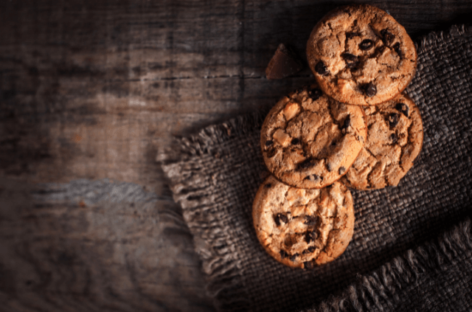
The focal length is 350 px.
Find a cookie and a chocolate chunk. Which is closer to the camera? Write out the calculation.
Cookie: at (361, 54), depth: about 19.9 cm
Chocolate chunk: at (283, 63), depth: about 22.6 cm
Comparison: 19.9 < 22.6
Answer: cookie
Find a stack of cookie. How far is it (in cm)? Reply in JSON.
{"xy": [337, 136], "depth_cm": 20.1}
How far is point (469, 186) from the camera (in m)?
0.212
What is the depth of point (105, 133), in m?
0.262
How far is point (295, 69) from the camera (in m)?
0.227
